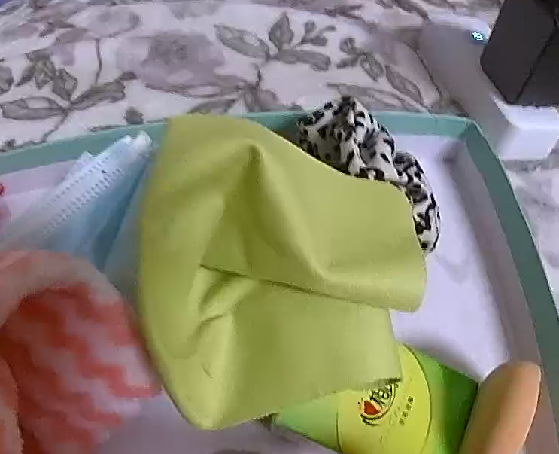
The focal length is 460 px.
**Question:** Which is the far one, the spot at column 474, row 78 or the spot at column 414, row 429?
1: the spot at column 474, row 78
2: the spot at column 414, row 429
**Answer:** 1

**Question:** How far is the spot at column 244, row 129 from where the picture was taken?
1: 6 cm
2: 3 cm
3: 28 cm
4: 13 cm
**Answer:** 4

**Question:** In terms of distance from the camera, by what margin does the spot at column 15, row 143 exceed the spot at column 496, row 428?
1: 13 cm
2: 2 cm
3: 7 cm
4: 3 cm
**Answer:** 1

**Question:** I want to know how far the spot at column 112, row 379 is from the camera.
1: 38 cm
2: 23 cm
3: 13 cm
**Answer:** 3

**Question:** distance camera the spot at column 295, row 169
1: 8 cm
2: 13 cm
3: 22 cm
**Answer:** 2

